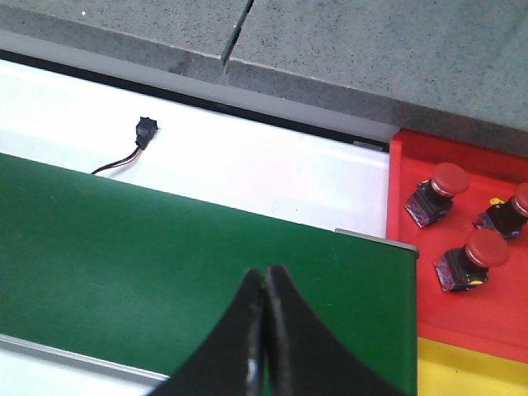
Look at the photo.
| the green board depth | 0.331 metres |
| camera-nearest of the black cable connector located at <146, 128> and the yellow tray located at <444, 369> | the yellow tray |
